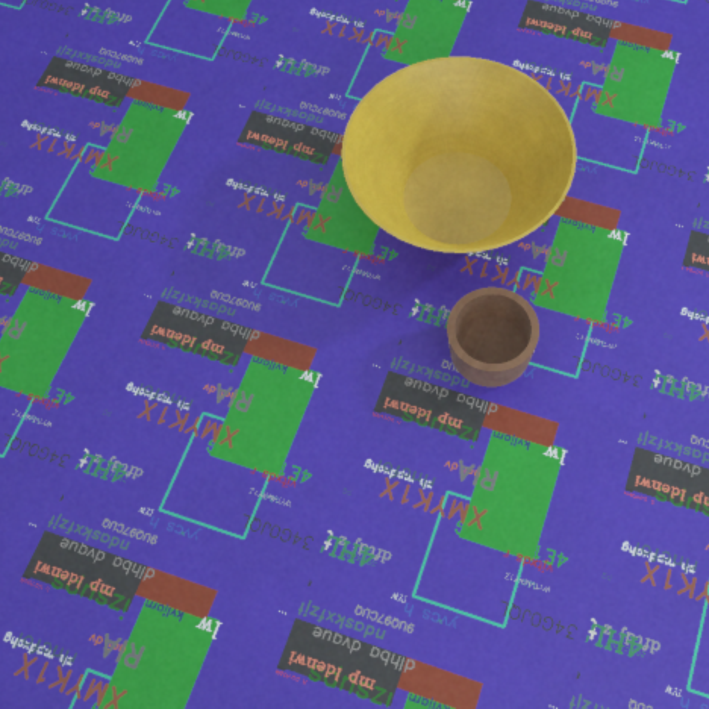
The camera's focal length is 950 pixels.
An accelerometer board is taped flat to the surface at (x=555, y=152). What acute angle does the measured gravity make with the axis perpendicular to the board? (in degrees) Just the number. 58
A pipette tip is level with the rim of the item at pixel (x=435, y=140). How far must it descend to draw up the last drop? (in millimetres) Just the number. 53
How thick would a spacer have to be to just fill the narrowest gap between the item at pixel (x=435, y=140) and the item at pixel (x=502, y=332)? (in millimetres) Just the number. 22
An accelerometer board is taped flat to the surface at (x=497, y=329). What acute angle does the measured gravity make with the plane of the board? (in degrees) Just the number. 90
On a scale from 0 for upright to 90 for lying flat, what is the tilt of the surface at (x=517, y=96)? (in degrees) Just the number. 31
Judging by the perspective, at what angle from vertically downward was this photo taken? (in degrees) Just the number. 23
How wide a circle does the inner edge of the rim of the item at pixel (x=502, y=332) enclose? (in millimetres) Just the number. 45
